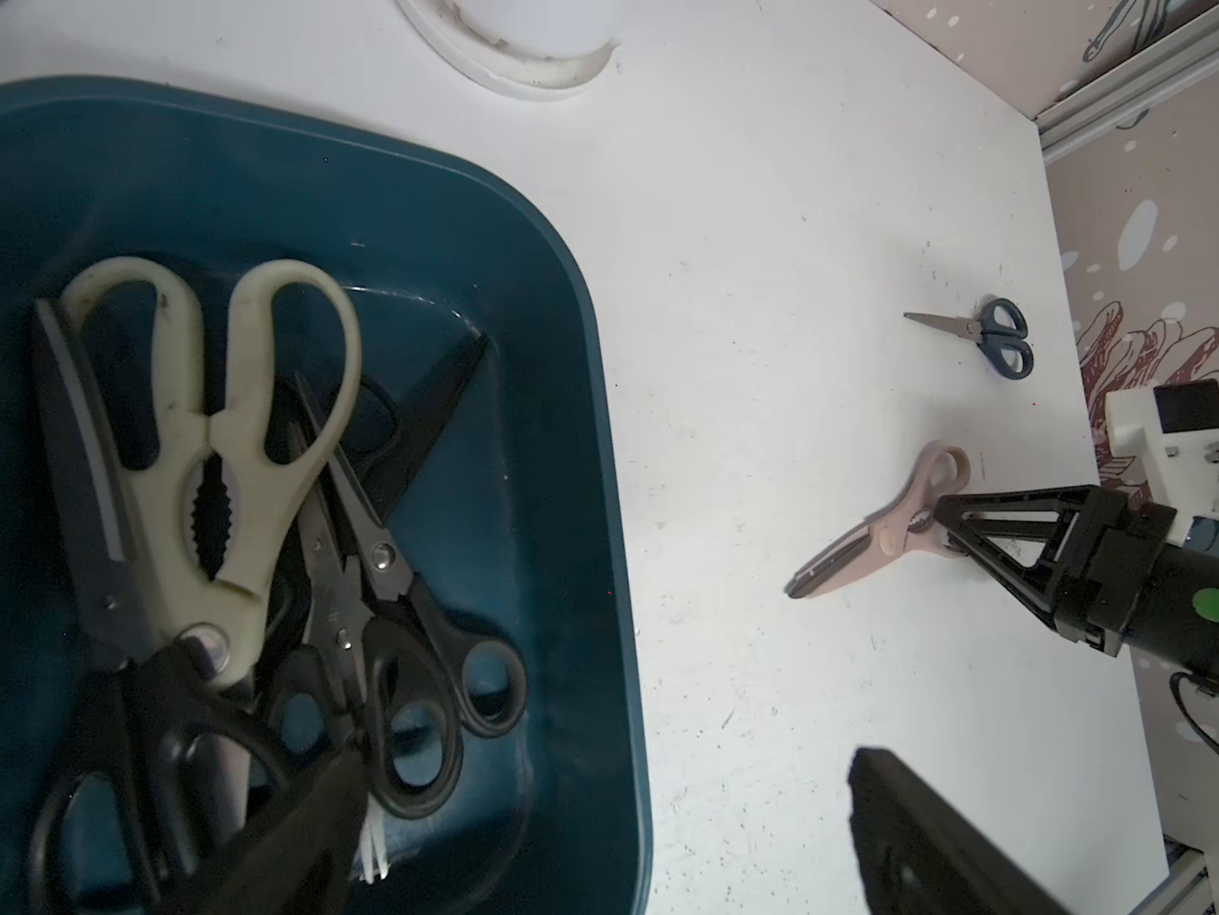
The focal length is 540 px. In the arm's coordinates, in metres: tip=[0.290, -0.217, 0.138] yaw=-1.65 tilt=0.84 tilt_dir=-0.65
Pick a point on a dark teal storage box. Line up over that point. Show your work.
Dark teal storage box: at (53, 174)
Going straight down, the gripper lands at: (454, 683)
Gap right in the picture: about -0.111 m
Gap up in the picture: about 0.124 m
Picture right, in the arm's axes = (cos(yaw), sin(yaw)) = (cos(-1.65), sin(-1.65)) = (-0.079, -0.997)
Picture up, in the arm's axes = (-sin(yaw), cos(yaw)) = (0.997, -0.079)
Move = gap right * picture right + gap up * picture up = -0.111 * (-0.079, -0.997) + 0.124 * (0.997, -0.079) = (0.132, 0.101) m
Target = tip + move = (0.290, -0.217) + (0.132, 0.101) = (0.422, -0.116) m
Length of the move = sqrt(0.132^2 + 0.101^2) = 0.166 m
Lined up before the move (within 0.02 m)? 0.166 >= 0.02, so no
